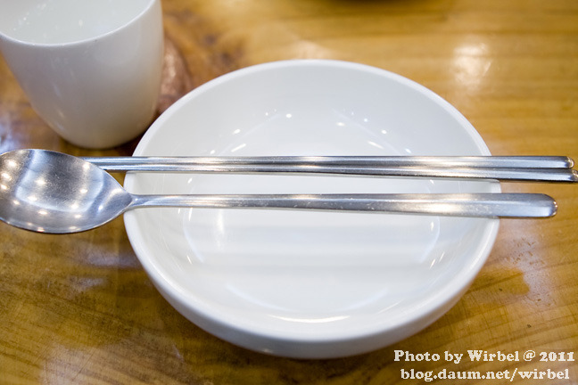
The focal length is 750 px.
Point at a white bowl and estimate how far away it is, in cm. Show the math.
Pixel: (307, 248)
Endpoints: (127, 213), (497, 221)
Apparent size = sqrt((497 - 127)**2 + (221 - 213)**2) = 370 px
Real size ~ 13.3 cm
Depth = focal length * real size / apparent size = 750 * 13.3 / 370 = 27.0 cm
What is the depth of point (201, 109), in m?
0.30
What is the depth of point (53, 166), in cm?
26.7
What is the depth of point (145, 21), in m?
0.29
